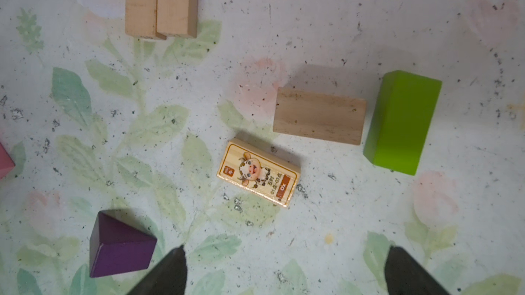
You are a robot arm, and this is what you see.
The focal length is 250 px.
Prompt: Relative to my fingertips, how far to the side is the green block at pixel (407, 97)? [mm] No need to be exact. Reply in plain English.
Response: It's 80 mm right.

Prompt: wrist camera vertical offset from the gripper axis to the green block at pixel (407, 97)
[mm] No need to be exact. Reply in plain English.
Response: That's 28 mm up, gripper frame.

Prompt: How far vertically does the grained tan block at pixel (314, 115) sit from the gripper's forward line, in the gripper's own frame? [mm] No need to be exact. Reply in plain English.
Response: Estimate: 15 mm up.

Prompt: Which side of the fingers is the grained tan block at pixel (314, 115) on, and how far over? [mm] No need to be exact. Reply in plain English.
Response: That's 20 mm right.

